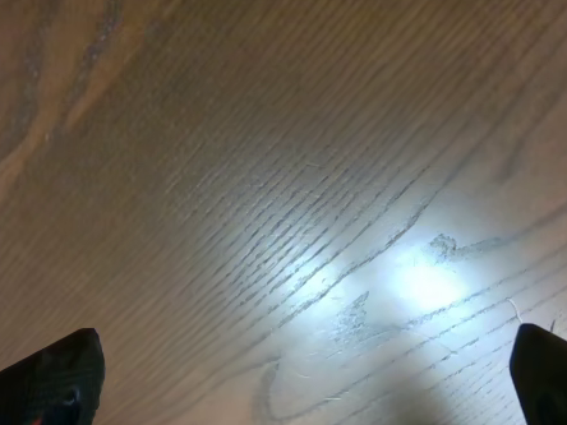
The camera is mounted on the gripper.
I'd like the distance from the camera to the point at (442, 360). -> 26.7 cm
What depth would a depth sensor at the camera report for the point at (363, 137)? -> 21.3 cm
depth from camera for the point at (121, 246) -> 24.1 cm
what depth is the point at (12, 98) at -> 21.1 cm
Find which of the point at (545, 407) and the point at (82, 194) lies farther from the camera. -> the point at (82, 194)
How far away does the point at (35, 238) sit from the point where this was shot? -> 24.0 cm
